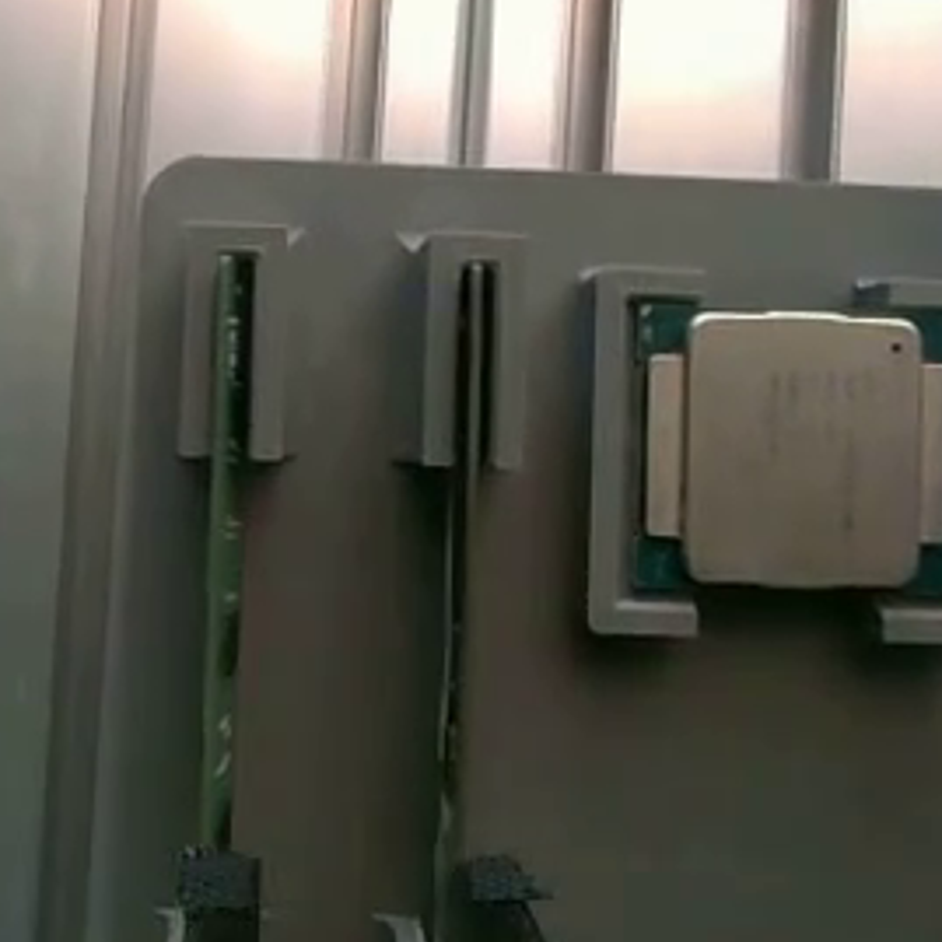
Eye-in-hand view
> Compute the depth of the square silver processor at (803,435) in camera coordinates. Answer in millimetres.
216
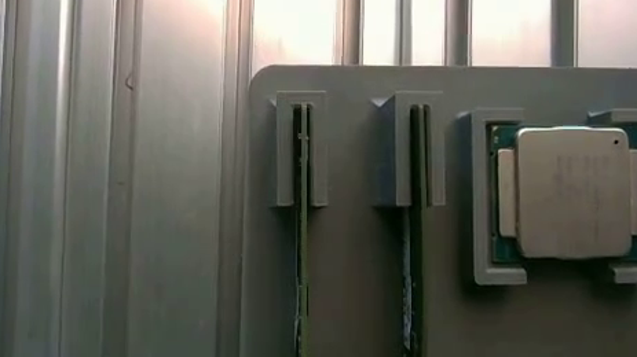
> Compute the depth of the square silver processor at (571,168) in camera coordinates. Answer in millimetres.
176
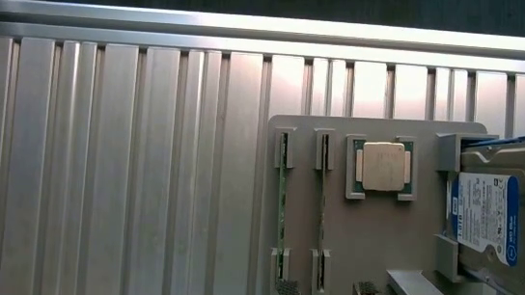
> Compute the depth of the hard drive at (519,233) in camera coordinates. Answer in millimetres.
237
